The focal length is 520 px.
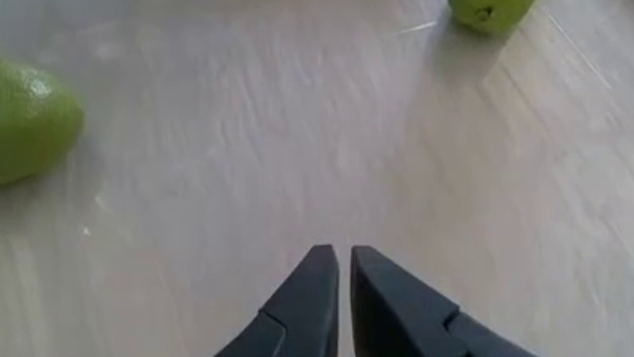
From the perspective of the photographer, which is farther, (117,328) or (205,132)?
(205,132)

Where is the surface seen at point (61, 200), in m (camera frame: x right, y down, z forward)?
(-0.098, 0.009, 0.196)

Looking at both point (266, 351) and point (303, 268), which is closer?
point (266, 351)

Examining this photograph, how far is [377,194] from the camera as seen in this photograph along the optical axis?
0.219m

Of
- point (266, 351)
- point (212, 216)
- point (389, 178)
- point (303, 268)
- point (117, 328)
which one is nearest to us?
point (266, 351)

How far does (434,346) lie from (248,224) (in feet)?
0.476

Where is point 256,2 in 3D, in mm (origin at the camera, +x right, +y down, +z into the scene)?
(-31, -89, 262)

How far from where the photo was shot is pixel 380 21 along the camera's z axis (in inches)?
10.59

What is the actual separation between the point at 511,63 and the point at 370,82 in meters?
0.078

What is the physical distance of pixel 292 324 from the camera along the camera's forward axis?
0.230ft

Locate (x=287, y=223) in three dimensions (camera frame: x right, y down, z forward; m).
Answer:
(-0.012, 0.018, 0.207)

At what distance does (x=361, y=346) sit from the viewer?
0.092 metres

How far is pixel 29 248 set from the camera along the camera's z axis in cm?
18.5

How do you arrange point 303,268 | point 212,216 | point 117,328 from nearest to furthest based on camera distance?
1. point 303,268
2. point 117,328
3. point 212,216

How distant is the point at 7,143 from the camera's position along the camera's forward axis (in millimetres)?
172

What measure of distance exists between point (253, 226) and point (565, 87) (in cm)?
17.6

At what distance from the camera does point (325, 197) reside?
0.704 feet

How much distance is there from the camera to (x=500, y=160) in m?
0.238

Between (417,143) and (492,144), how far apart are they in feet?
0.119

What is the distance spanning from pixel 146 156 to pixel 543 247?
6.65 inches

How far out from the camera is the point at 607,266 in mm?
220

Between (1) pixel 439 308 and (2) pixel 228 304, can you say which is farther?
(2) pixel 228 304

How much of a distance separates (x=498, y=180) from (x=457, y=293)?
0.193 feet
